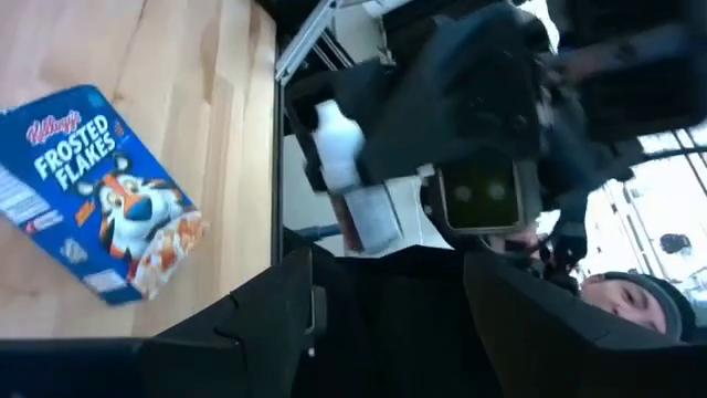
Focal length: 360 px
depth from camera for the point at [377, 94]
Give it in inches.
Its depth is about 6.2 in.
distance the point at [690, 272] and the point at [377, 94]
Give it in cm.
roughly 475.5 cm
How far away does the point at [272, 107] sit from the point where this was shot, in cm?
It's about 47.2 cm away.
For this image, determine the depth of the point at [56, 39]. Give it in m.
The point at [56, 39] sits about 0.248 m away.
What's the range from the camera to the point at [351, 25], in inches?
Estimated at 144.0 in.
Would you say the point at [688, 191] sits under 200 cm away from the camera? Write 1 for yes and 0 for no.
0
